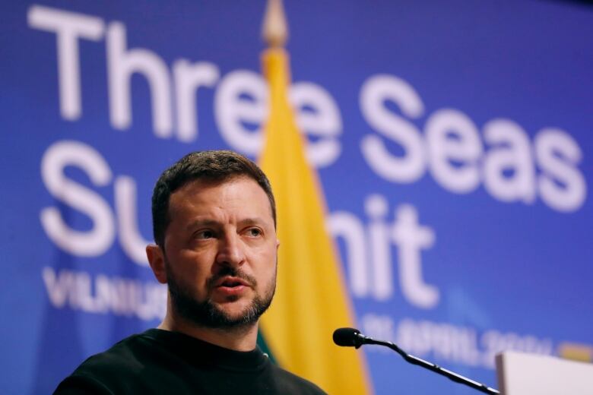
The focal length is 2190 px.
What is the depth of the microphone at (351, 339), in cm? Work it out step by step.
Opposite edges: (332, 335), (365, 340)
Real size parallel to the image plane ~ 8.5 cm
Size in the image = sqrt((365 - 332)**2 + (340 - 335)**2) = 33 px
Distance = focal length * real size / size in the image = 2190 * 8.5 / 33 = 564.1 cm
